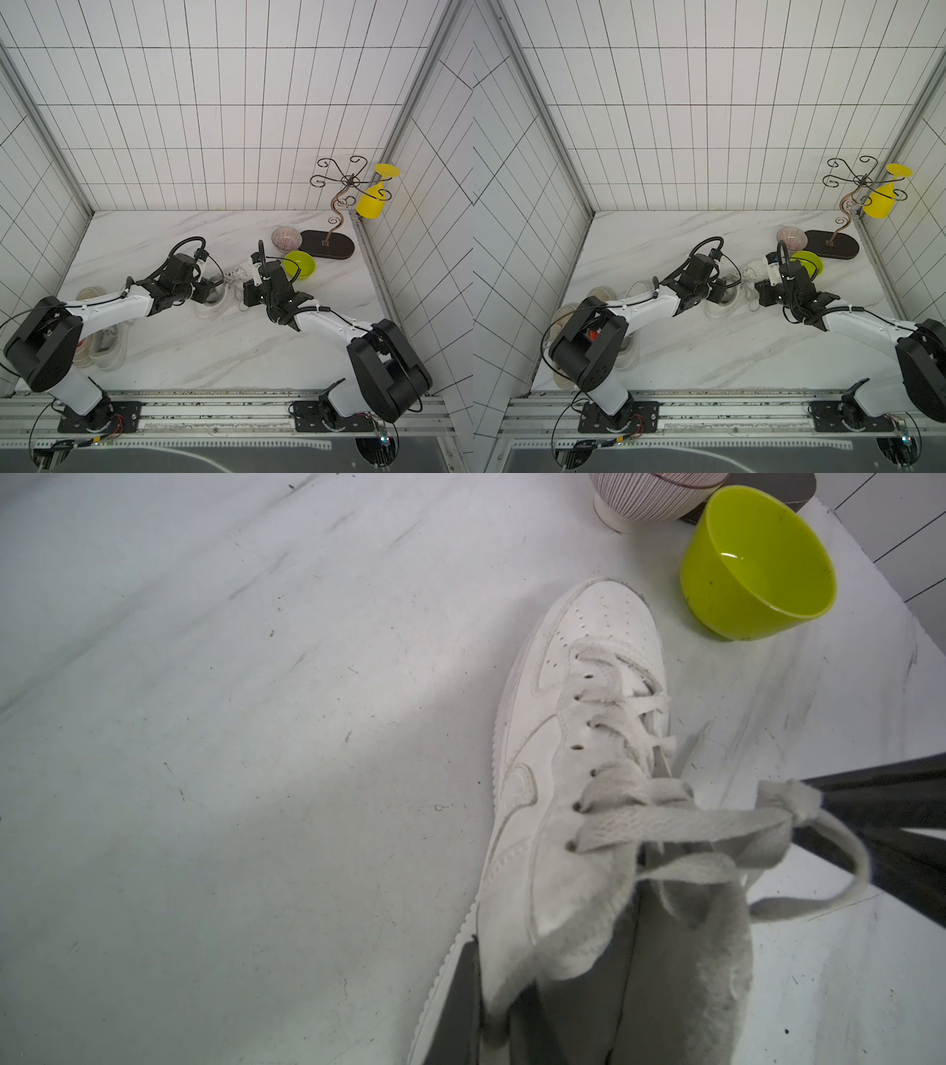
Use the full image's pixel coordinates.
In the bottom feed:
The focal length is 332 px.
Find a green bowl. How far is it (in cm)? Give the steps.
Position in the image: (728, 610)
Edges: (691, 542), (833, 604)
Span in pixels = sqrt((833 - 691)^2 + (604 - 542)^2) = 155 px
True span: about 10.6 cm
Depth = focal length * true span / span in pixels = 332 * 10.6 / 155 = 22.7 cm
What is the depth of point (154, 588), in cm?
17.5
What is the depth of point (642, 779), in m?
0.09
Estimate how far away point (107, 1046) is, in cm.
12.5
